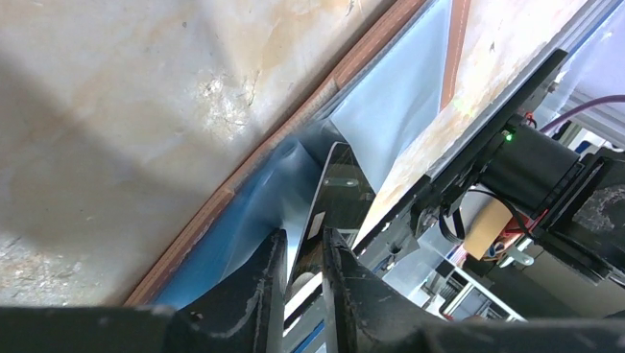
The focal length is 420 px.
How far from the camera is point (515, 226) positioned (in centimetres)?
68.1

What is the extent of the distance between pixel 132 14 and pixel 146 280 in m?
0.075

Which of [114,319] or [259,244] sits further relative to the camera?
[259,244]

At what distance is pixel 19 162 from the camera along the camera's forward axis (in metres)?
0.068

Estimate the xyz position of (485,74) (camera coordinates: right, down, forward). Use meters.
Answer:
(0.102, -0.060, 0.247)

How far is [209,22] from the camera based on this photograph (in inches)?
3.12

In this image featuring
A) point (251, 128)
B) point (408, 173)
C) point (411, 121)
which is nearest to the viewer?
point (251, 128)

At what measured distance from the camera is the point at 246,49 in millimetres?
91

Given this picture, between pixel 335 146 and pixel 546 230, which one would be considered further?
pixel 546 230

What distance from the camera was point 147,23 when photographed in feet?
0.229

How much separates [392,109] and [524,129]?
0.228 m

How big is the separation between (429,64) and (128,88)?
110 mm

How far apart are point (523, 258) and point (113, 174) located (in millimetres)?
788

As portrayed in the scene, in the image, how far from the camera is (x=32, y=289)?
0.087m

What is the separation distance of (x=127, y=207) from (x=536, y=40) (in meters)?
0.297

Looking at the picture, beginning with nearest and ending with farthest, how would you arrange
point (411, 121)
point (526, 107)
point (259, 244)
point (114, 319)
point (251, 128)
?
point (114, 319), point (251, 128), point (259, 244), point (411, 121), point (526, 107)

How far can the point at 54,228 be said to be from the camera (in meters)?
0.081

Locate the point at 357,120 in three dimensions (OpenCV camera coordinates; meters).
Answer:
(0.015, -0.019, 0.138)

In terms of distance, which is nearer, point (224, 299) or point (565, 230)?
point (224, 299)

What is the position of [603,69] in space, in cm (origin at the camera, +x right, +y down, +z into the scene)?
(41.1, -15.1, 59.2)

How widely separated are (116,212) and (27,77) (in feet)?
0.127

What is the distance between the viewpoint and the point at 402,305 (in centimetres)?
8.0

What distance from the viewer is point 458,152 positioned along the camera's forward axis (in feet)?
1.049
